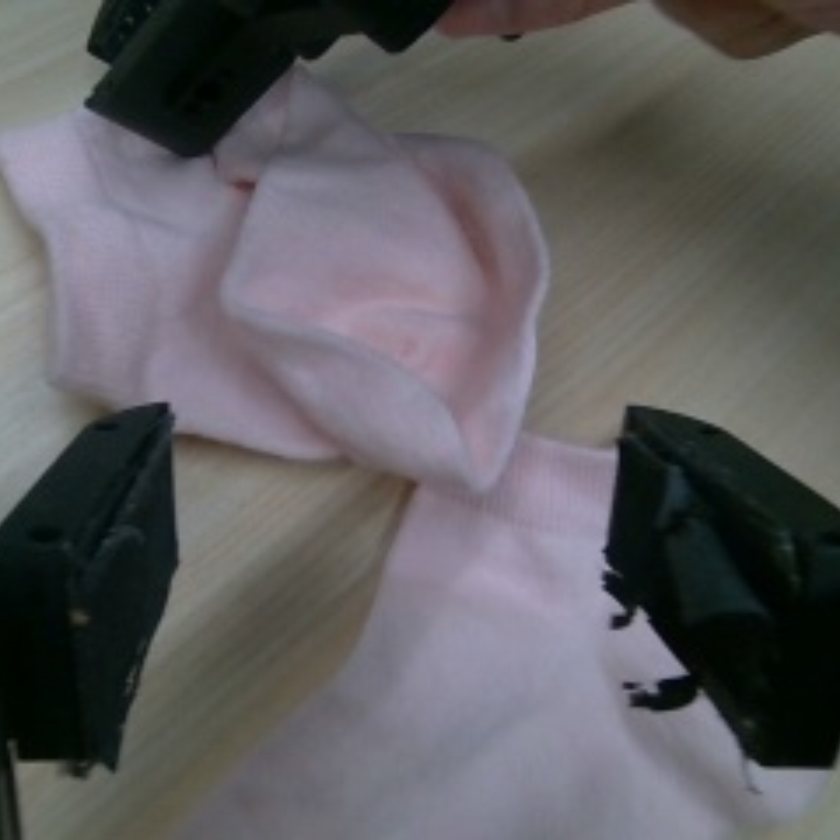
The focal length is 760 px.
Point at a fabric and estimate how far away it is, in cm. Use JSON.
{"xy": [299, 274], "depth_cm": 15.6}
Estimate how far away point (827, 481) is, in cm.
17.6
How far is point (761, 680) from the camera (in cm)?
7.0
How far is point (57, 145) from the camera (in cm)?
16.1
